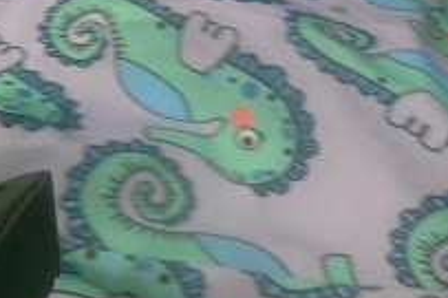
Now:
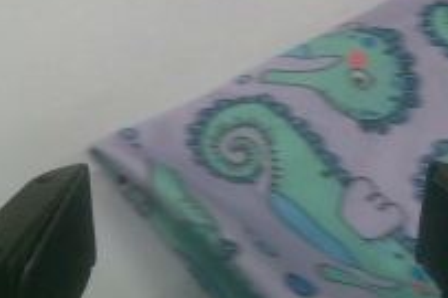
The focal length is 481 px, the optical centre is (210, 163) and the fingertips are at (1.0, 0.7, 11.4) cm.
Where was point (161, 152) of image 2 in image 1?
out of view
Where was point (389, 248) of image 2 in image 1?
[1, 79]
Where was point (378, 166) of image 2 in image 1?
[4, 20]
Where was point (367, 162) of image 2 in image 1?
out of view
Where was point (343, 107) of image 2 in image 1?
out of view
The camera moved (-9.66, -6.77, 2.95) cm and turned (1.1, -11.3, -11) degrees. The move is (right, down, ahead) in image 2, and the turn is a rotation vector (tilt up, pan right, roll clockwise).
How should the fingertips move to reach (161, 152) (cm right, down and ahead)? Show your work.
Same point in image 1: out of view, so can't triangulate
Estimated depth ≈ 17.6 cm
Right of the camera = (x - centre x) * depth / focal length = (161 - 210) * 17.6 / 481 = -1.8 cm
Down from the camera = (y - centre y) * depth / focal length = (152 - 163) * 17.6 / 481 = -0.4 cm
From the fingertips = (right, down, depth) - fingertips = (-1.8, -0.4, 17.6) - (1.0, 0.7, 11.4) = (-2.8, -1.1, 6.2) cm
Between the fingers? no
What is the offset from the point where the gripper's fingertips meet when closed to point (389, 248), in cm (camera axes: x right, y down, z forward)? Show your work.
Same point in image 1: (1, 79)
Lens distortion: small
With the camera's turn undone = (1, 79) rotated by (-1.1, 11.3, 11) degrees = (123, 66)
Parallax in x = 123 - 389 = -266 px
Pixels from centre = 123 - 210 = -87 px
Depth = (focal length * move right - pixels from centre * move ahead) / parallax = (481 * (-9.66) - (-87) * 2.95) / (-266) = (-4646.46 - (-256.65)) / (-266) = -4389.81 / (-266) = 16.5 cm
Right of the camera = (x - centre x) * depth / focal length = (389 - 210) * 16.5 / 481 = 6.1 cm
Down from the camera = (y - centre y) * depth / focal length = (248 - 163) * 16.5 / 481 = 2.9 cm
From the fingertips = (right, down, depth) - fingertips = (6.1, 2.9, 16.5) - (1.0, 0.7, 11.4) = (5.1, 2.2, 5.1) cm
Between the fingers? no
